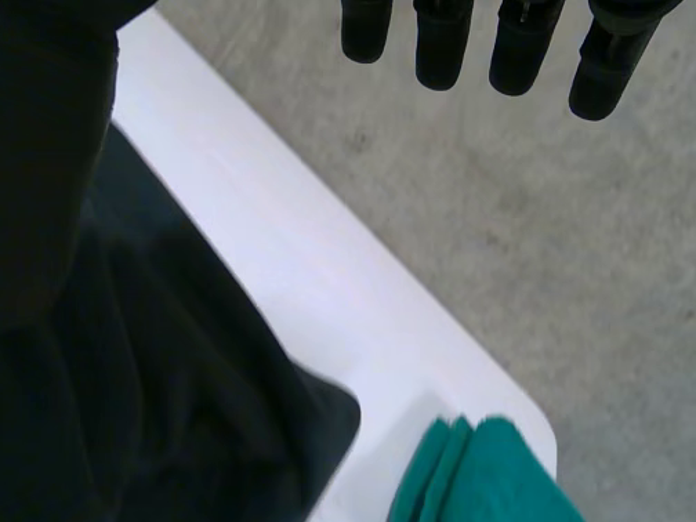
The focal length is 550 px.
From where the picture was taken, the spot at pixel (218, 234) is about 50 cm away.
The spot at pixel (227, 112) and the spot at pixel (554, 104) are 38 cm apart.
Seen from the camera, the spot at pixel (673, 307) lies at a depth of 62 cm.
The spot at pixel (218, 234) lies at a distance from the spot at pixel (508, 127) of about 35 cm.
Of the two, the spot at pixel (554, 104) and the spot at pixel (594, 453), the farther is the spot at pixel (594, 453).
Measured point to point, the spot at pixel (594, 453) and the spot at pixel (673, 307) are 22 cm apart.
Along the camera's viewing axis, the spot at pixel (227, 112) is 66 cm out.
